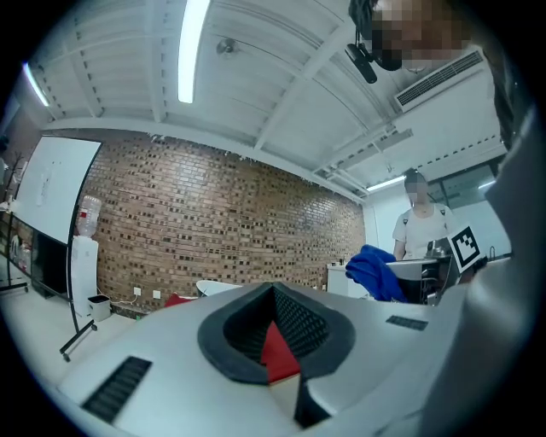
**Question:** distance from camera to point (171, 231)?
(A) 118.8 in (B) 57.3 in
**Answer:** B

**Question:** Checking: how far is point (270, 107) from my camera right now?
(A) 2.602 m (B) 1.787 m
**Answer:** B

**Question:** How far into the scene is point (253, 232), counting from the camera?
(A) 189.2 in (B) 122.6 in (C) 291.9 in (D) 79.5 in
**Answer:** D

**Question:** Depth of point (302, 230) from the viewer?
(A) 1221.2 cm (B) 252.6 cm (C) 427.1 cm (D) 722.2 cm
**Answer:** B

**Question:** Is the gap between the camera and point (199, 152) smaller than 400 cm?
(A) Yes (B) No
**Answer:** A

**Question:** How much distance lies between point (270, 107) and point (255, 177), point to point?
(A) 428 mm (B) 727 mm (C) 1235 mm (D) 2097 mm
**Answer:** C

